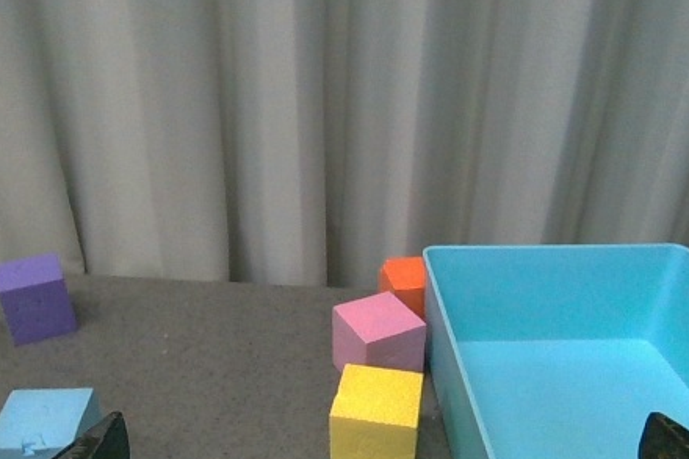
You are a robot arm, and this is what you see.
[request] distance gripper fingertips→the blue block seen at (39, 422) in cm?
[reply] 38.0 centimetres
[request] State the lateral offset of the yellow cube with respect to the gripper tips. Report lengths in cm.
[reply] 3.0 centimetres right
[request] From this vantage point, how far off is the yellow cube in cm?
[reply] 42.9 centimetres
